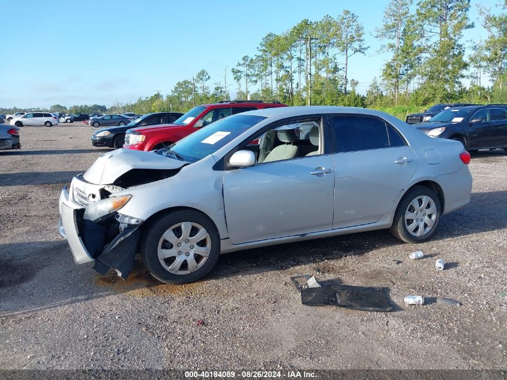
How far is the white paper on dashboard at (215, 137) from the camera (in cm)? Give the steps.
Edge pixels: (201, 141), (230, 132)
Physical span ≈ 35.4 cm
Span in pixels = √((230 - 201)² + (141 - 132)²) = 30 px
Focal length ≈ 440 px
Distance from the camera = focal length · physical span / span in pixels = 440 · 35.4 / 30 = 519.2 cm
